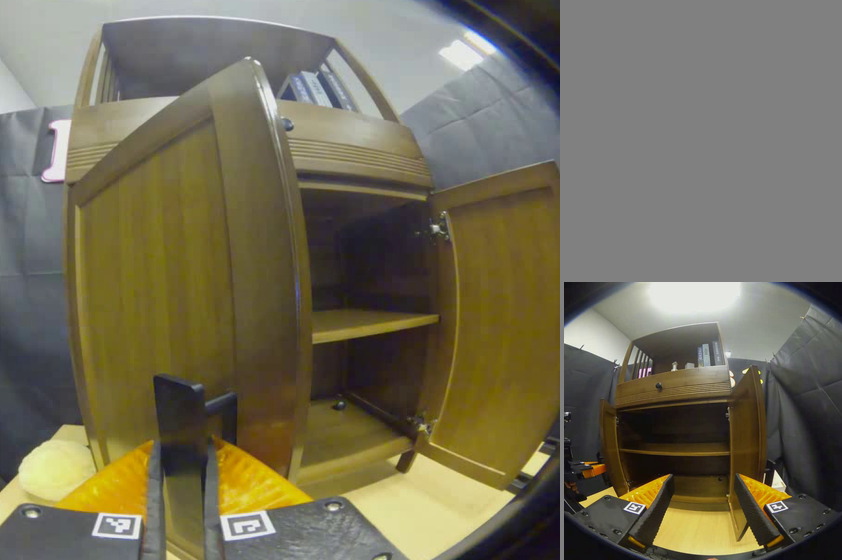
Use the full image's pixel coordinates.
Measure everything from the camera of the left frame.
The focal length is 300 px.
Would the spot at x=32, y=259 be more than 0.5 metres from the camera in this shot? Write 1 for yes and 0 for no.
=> 1
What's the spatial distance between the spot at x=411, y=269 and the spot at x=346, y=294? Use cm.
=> 24.7
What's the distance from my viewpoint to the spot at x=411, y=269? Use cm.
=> 51.6
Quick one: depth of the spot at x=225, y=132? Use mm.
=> 151
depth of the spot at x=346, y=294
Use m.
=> 0.742
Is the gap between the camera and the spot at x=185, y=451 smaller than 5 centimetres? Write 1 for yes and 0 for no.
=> 0
